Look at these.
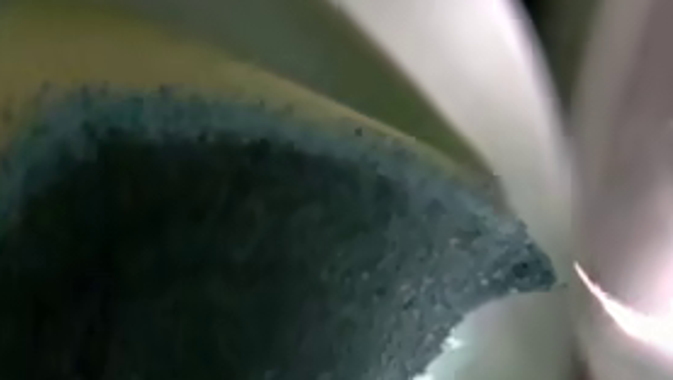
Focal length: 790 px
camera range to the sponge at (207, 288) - 9.5 cm.
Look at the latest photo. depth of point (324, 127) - 10.1 cm.
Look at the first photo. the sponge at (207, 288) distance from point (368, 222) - 2.2 cm.
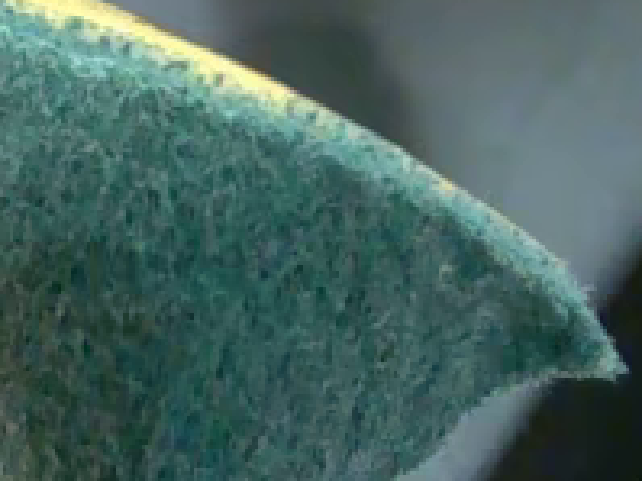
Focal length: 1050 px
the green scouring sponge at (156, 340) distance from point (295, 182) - 1.6 cm.
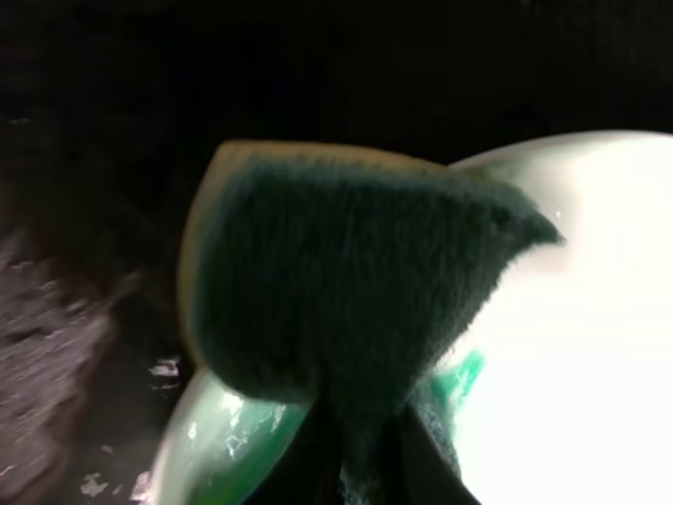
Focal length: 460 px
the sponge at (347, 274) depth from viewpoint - 8.7 cm.
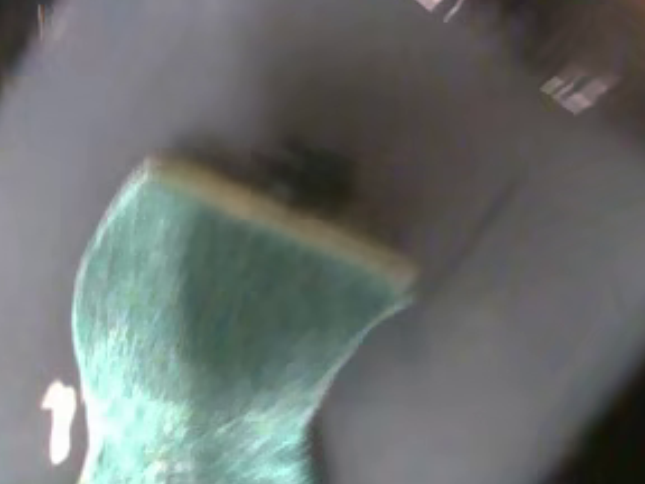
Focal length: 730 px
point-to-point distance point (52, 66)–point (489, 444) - 14.8 cm.
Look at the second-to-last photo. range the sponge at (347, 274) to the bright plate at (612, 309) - 8.8 cm.
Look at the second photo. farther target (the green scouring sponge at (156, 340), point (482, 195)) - Point (482, 195).
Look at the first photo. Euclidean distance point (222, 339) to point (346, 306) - 1.7 cm.
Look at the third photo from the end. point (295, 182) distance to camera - 8.2 cm.
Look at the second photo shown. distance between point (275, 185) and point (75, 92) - 1.7 cm.
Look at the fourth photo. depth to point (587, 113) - 18.6 cm.
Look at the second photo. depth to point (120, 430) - 7.7 cm.
